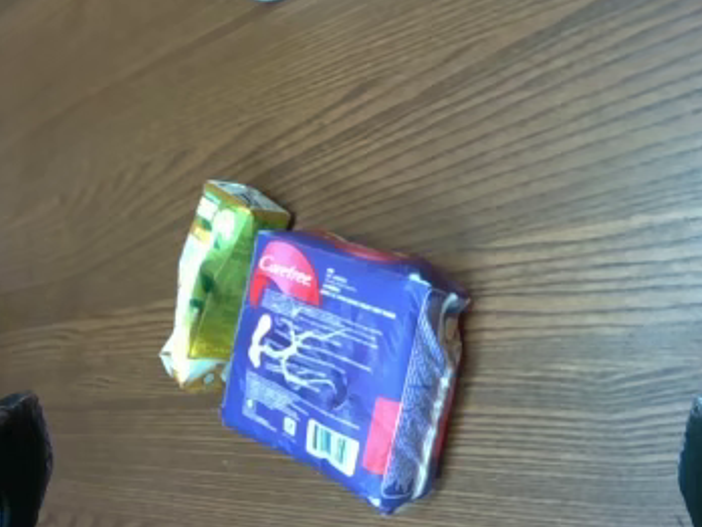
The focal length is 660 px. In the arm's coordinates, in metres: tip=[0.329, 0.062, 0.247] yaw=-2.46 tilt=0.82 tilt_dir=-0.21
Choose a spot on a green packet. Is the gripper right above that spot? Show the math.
Green packet: at (239, 213)
Spot straight below the gripper: (672, 346)
Error right in the picture ≈ -0.246 m
Error up in the picture ≈ 0.078 m
Picture right, in the arm's axes = (cos(yaw), sin(yaw)) = (cos(-2.46), sin(-2.46)) = (-0.777, -0.630)
Picture up, in the arm's axes = (-sin(yaw), cos(yaw)) = (0.630, -0.777)
Move = error right × picture right + error up × picture up = -0.246 × (-0.777, -0.630) + 0.078 × (0.630, -0.777) = (0.240, 0.094) m
Target = tip + move = (0.329, 0.062) + (0.240, 0.094) = (0.569, 0.156) m
Distance to move = √(0.240² + 0.094²) = 0.258 m
Lined up (within 0.02 m)? 0.258 ≥ 0.02, so no
